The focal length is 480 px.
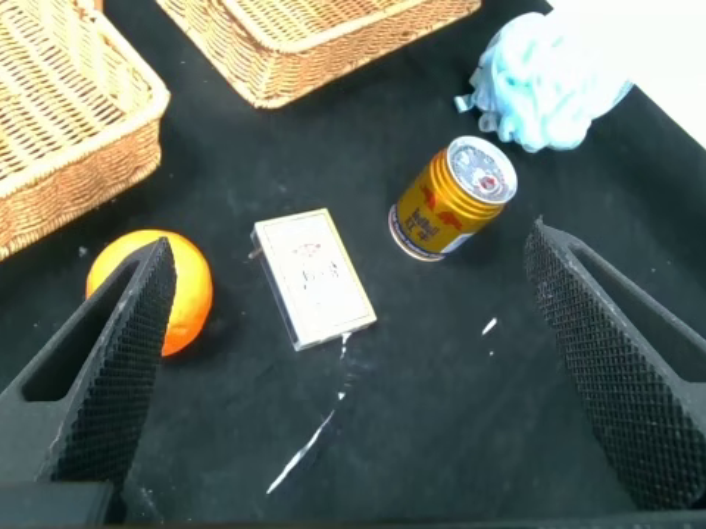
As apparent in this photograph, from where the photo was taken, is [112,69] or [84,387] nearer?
[84,387]

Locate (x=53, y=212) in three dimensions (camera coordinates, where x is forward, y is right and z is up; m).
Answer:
(0.289, -0.193, 0.034)

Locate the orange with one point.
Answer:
[186, 279]

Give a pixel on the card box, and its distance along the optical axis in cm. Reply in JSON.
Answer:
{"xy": [314, 276], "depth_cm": 34.6}

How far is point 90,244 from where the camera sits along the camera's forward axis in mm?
308

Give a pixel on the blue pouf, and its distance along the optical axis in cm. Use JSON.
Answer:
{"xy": [549, 81], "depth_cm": 46.3}

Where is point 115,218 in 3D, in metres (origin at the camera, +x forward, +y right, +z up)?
(0.322, -0.169, 0.033)

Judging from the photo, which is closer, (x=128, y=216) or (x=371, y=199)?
(x=128, y=216)

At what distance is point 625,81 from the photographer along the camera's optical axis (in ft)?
1.527

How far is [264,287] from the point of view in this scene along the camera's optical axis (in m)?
0.345

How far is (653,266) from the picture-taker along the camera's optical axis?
52.9cm

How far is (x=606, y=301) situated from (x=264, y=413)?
253 mm

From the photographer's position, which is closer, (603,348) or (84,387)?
(84,387)

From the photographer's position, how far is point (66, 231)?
305 mm

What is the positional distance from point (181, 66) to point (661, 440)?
42.7 cm

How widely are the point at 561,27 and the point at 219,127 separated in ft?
1.118

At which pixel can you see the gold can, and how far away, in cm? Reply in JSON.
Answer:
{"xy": [452, 199], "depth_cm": 35.4}

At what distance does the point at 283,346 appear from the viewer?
0.331 meters

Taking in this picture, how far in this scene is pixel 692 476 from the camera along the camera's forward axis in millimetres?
76

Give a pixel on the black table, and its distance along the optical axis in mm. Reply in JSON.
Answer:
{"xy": [468, 397], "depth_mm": 372}

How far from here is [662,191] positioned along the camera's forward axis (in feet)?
1.955

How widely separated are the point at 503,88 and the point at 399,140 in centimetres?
11.3
